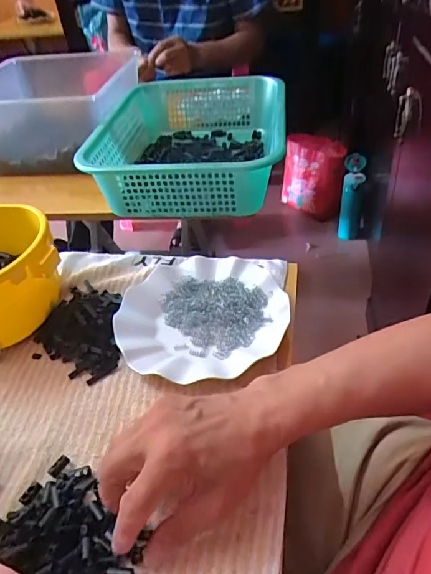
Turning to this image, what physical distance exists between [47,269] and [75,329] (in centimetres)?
7.0

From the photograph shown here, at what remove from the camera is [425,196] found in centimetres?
142.6

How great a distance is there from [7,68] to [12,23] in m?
1.811

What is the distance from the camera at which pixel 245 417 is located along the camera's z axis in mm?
330

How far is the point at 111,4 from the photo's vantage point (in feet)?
4.040

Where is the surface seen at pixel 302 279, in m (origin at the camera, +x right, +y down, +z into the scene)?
(0.274, -0.025, 1.419)

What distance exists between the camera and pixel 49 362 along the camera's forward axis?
0.476m

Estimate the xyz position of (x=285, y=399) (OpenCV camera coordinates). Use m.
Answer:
(0.053, 0.085, 0.337)

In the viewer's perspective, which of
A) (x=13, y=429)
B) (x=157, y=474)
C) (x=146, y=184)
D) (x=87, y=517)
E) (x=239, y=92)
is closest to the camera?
(x=157, y=474)

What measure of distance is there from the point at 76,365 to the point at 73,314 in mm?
58

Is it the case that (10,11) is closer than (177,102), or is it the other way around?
(177,102)

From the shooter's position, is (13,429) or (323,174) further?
(323,174)

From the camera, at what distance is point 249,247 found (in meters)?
1.468

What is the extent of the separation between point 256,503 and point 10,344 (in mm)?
306

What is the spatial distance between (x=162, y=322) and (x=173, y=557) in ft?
0.782

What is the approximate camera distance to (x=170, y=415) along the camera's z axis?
1.046ft

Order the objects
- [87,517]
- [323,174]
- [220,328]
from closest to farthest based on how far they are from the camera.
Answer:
1. [87,517]
2. [220,328]
3. [323,174]

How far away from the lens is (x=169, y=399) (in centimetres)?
34.4

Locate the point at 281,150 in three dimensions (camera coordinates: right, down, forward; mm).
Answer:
(87, -182, 598)

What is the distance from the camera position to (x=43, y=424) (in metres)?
0.416

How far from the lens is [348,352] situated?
363 millimetres

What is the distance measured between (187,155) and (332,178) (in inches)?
32.33

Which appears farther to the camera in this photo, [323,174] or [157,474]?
[323,174]
